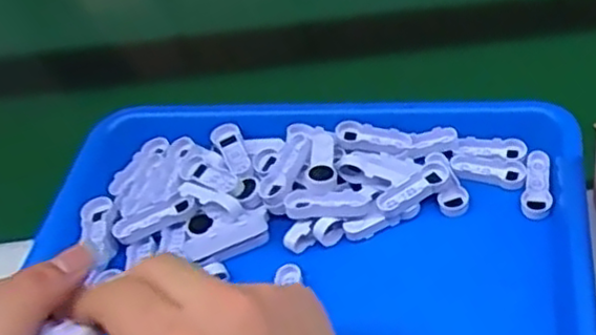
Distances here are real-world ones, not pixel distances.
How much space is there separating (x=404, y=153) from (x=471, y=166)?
0.152 ft

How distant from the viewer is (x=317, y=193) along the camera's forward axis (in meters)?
0.432

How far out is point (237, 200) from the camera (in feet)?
1.462

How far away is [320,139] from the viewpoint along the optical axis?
459mm

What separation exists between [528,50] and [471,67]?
0.050 meters

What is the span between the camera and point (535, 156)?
0.428 meters

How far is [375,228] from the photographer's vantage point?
1.384 ft

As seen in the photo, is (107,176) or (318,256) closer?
(318,256)

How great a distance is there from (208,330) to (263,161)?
0.214m

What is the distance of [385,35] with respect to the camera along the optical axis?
1.921 feet

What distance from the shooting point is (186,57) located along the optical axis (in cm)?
63.8

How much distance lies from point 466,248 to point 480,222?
0.021 meters

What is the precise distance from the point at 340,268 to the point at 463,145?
0.117 metres

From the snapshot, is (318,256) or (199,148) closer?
(318,256)

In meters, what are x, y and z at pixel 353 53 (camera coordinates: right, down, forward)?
(0.050, -0.099, 0.586)

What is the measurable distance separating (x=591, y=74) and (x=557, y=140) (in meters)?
0.165

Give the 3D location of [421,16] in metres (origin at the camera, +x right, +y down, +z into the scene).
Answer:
(0.109, -0.133, 0.582)

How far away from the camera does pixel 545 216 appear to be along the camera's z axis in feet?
1.316

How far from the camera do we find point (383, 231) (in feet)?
1.393

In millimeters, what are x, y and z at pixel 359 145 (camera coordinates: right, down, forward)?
(43, -15, 459)
